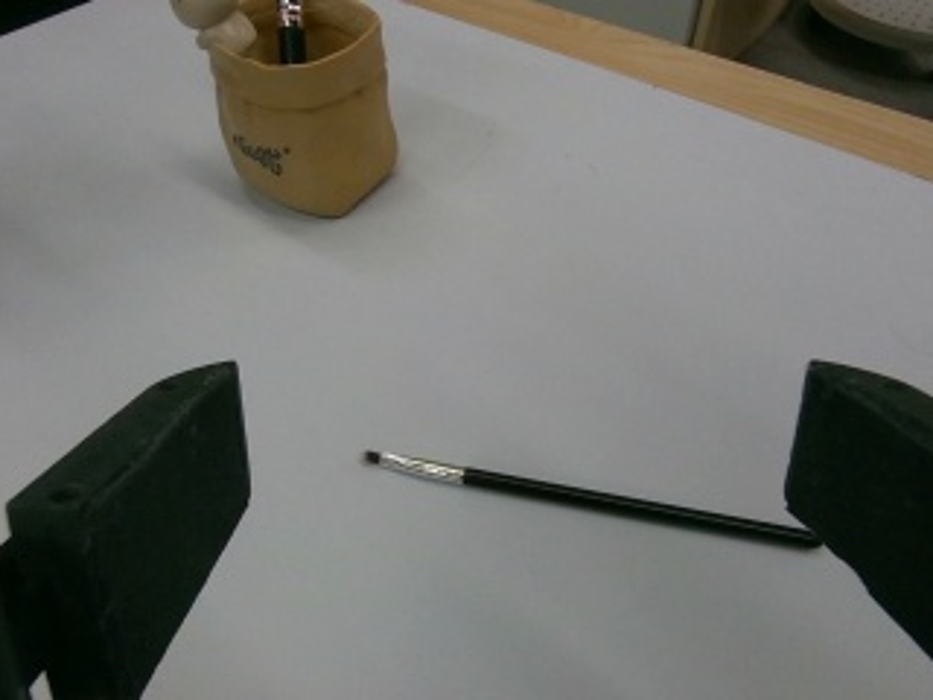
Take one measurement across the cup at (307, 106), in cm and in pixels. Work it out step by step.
Real size ≈ 7.5 cm
Opposite edges: (220, 118), (385, 97)
Apparent size = √((385 − 220)² + (118 − 97)²) = 166 px
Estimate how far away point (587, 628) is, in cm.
18.4
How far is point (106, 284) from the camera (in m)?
0.283
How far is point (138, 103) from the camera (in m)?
0.382
